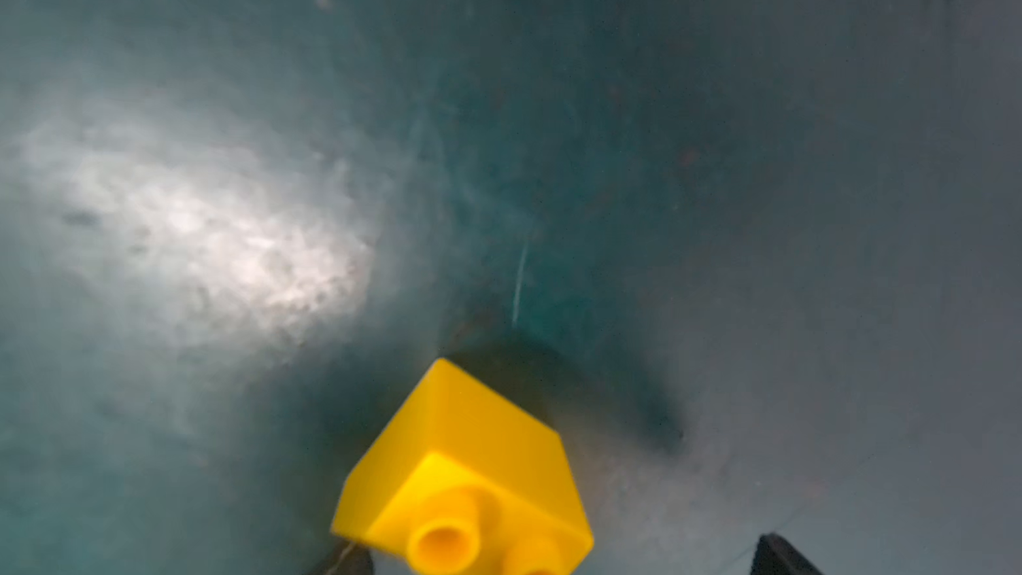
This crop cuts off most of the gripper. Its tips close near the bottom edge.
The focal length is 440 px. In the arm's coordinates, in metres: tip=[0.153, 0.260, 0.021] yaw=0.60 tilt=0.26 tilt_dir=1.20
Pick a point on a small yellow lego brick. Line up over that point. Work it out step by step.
Small yellow lego brick: at (461, 499)
Where the gripper would land: (542, 526)
Error right in the picture ≈ -0.018 m
Error up in the picture ≈ 0.035 m
Picture right, in the arm's axes = (cos(yaw), sin(yaw)) = (cos(0.60), sin(0.60)) = (0.825, 0.565)
Picture up, in the arm's axes = (-sin(yaw), cos(yaw)) = (-0.565, 0.825)
Move = error right × picture right + error up × picture up = -0.018 × (0.825, 0.565) + 0.035 × (-0.565, 0.825) = (-0.035, 0.019) m
New position = tip + move = (0.153, 0.260) + (-0.035, 0.019) = (0.118, 0.279) m
Length of the move = √((-0.035)² + 0.019²) = 0.040 m
Lined up to begin with (within 0.02 m)? 0.040 ≥ 0.02, so no
